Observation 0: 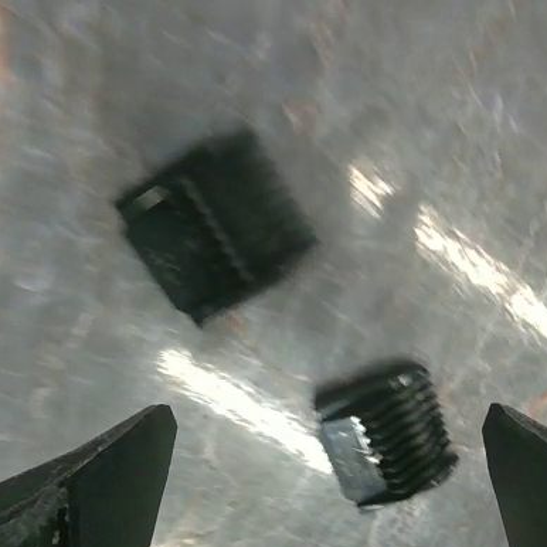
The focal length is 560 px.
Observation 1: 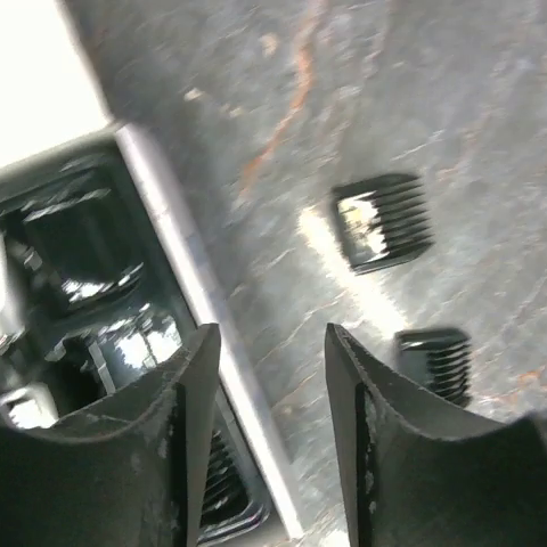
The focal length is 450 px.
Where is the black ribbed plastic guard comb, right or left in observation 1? right
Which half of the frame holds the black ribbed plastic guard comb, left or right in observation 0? right
